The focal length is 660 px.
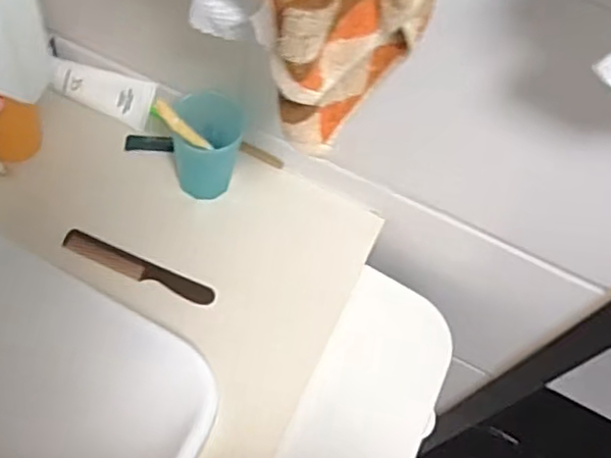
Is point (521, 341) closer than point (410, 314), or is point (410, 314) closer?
point (410, 314)

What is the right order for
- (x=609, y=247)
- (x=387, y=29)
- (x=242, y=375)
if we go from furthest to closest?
1. (x=609, y=247)
2. (x=242, y=375)
3. (x=387, y=29)

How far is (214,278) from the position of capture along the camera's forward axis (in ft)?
2.32

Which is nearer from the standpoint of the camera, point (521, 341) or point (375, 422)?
point (375, 422)

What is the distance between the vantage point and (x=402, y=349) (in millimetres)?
766

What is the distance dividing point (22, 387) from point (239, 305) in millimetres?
228

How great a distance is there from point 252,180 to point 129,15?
0.767ft

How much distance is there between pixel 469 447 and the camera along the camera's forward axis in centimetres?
144.3

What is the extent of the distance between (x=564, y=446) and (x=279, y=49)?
4.416 feet

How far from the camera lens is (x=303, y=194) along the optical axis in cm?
76.7

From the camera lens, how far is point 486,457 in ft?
4.73

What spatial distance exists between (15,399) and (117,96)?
357mm

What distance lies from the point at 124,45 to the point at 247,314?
33.8cm

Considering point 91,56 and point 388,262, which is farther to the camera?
point 388,262

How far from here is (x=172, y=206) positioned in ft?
2.43

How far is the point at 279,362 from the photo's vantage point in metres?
0.69

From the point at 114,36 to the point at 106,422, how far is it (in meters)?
0.42

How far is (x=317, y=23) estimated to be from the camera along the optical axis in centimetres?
36.5

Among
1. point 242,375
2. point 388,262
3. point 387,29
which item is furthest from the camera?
point 388,262

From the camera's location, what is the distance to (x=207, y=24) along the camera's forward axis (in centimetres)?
46.5

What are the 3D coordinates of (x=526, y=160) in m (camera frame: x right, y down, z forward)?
(0.228, -0.074, 0.723)

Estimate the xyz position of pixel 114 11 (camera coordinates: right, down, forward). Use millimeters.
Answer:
(-216, -245, 707)

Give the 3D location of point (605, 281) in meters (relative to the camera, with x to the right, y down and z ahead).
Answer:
(0.314, 0.052, 0.752)
